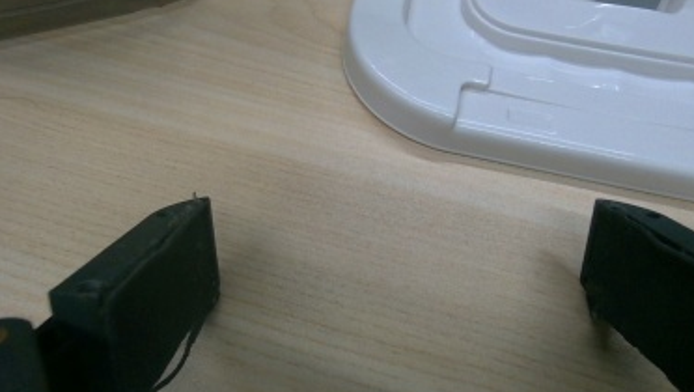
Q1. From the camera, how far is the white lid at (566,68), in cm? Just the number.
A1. 11.8

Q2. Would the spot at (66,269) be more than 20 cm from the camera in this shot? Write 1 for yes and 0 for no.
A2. 0

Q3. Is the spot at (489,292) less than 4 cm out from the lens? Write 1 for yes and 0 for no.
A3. 0

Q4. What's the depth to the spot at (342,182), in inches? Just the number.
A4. 4.4

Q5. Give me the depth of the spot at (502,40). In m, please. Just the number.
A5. 0.122

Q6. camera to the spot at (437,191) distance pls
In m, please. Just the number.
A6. 0.109

